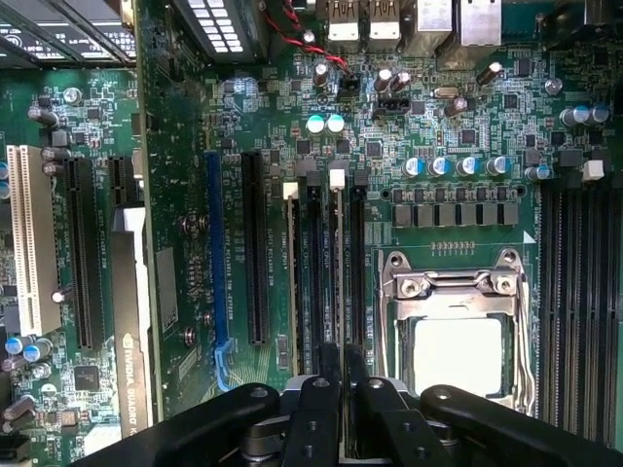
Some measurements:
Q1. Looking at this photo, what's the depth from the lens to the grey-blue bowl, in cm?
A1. This photo doesn't show any grey-blue bowl.

